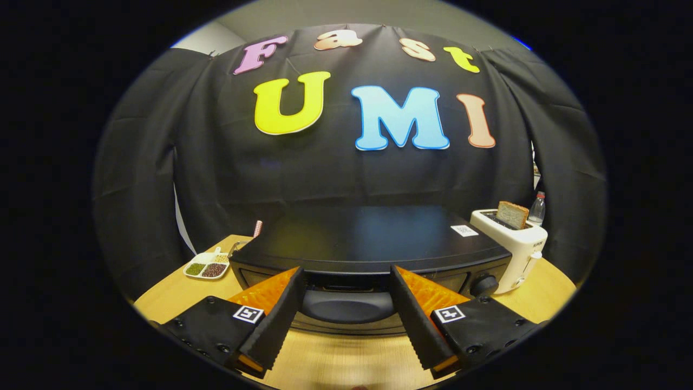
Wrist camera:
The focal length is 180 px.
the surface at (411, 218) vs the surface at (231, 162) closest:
The surface at (411, 218)
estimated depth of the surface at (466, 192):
60.9 cm
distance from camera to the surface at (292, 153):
56.6 cm
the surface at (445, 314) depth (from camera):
6.0 cm
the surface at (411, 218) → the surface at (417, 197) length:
38.2 cm
